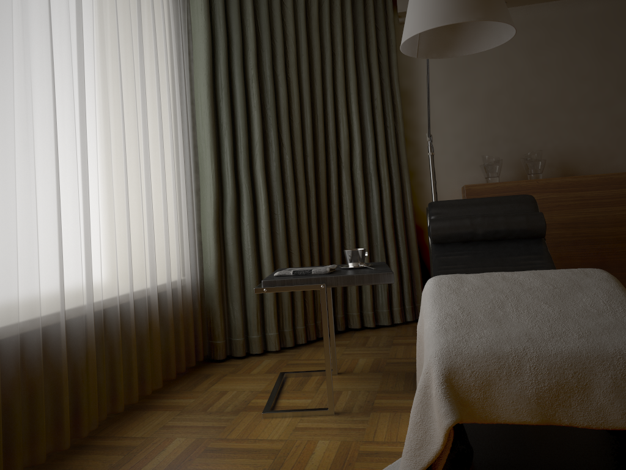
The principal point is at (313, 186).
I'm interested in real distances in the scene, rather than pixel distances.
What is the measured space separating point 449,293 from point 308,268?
72 cm

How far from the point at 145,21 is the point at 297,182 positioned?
126 cm

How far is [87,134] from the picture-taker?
2.11m

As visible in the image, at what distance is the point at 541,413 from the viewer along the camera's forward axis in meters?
1.36

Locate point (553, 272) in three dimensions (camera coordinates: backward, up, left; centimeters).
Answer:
(-179, -29, -80)

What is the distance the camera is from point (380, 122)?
370cm

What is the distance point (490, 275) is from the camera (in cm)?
185

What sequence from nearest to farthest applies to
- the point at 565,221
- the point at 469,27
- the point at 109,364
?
the point at 109,364 → the point at 469,27 → the point at 565,221

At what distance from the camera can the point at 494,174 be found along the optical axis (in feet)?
11.7

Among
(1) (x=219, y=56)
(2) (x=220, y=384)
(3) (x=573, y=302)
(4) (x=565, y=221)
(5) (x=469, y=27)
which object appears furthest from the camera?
(4) (x=565, y=221)

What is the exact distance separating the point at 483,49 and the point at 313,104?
1.37m

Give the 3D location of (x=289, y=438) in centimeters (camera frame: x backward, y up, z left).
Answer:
(-185, -86, 8)

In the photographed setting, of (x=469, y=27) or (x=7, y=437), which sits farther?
(x=469, y=27)

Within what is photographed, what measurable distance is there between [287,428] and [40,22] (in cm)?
168

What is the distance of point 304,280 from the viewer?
6.91ft

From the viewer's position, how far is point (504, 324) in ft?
5.06

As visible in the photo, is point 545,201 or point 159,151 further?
point 545,201

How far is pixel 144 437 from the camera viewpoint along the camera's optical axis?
6.42ft

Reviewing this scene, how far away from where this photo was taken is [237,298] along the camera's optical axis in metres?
3.02

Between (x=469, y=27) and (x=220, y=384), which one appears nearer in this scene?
(x=469, y=27)

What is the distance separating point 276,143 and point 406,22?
1.29m

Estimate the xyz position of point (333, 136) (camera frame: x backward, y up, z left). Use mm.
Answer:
(-3516, 322, -133)

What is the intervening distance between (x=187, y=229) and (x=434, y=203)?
1.35 meters
